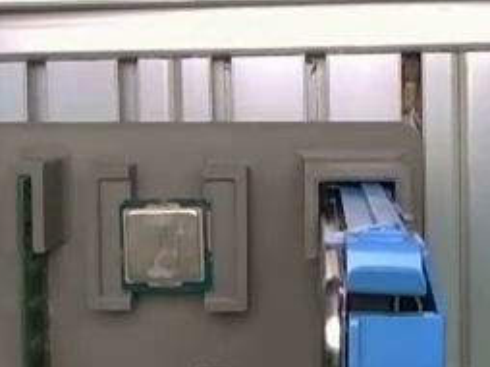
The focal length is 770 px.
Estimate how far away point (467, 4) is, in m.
0.320
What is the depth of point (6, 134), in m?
0.320
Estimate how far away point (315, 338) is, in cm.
31.7
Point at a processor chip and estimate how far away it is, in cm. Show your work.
Location: (166, 255)
Edges: (165, 201), (165, 290)
Size in the image = 290 − 201 = 89 px
Real size ≈ 3.6 cm
Distance = focal length × real size / size in the image = 770 × 3.6 / 89 = 31.1 cm
